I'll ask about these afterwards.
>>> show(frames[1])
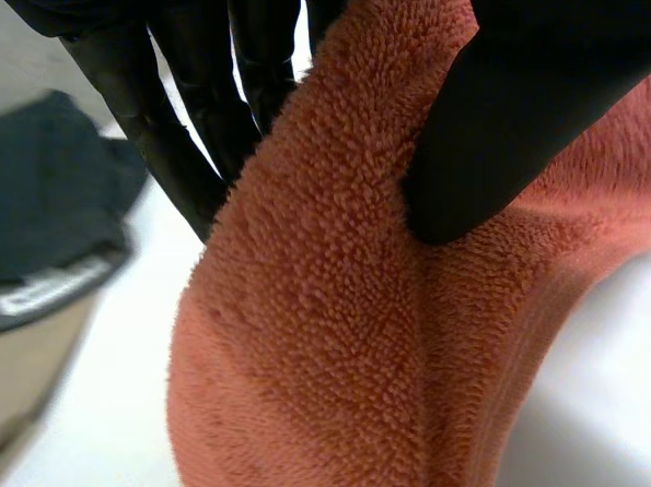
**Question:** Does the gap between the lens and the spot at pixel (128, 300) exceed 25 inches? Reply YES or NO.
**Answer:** NO

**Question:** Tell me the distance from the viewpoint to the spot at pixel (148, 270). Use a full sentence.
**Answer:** The spot at pixel (148, 270) lies at roughly 12.2 inches from the camera.

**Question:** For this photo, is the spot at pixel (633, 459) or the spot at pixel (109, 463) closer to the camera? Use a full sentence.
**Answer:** Of the two, the spot at pixel (633, 459) and the spot at pixel (109, 463), the one nearest the camera is the spot at pixel (633, 459).

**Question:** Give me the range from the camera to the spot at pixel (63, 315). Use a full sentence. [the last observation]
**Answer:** The spot at pixel (63, 315) lies at roughly 11.5 inches from the camera.

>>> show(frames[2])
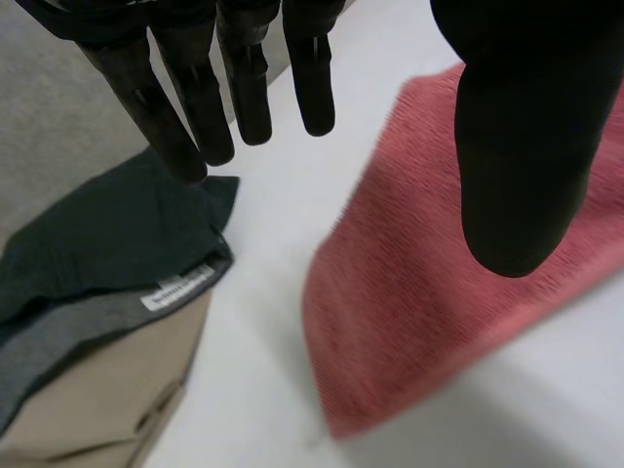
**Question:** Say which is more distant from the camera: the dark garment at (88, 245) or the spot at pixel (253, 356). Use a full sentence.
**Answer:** Between the dark garment at (88, 245) and the spot at pixel (253, 356), the one lying at greater depth is the dark garment at (88, 245).

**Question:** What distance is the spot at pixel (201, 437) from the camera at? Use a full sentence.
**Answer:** The range from the camera to the spot at pixel (201, 437) is 10.7 inches.

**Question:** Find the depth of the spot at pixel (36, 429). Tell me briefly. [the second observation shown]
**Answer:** The spot at pixel (36, 429) sits 9.6 inches from the camera.

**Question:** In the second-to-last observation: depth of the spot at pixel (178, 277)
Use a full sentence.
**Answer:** Seen from the camera, the spot at pixel (178, 277) lies at a depth of 11.7 inches.

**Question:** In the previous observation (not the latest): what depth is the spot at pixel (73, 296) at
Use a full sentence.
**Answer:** The distance between the lens and the spot at pixel (73, 296) is 11.9 inches.

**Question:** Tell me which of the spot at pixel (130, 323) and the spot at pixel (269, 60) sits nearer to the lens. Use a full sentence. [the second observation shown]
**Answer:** Out of the spot at pixel (130, 323) and the spot at pixel (269, 60), closest to the camera is the spot at pixel (130, 323).

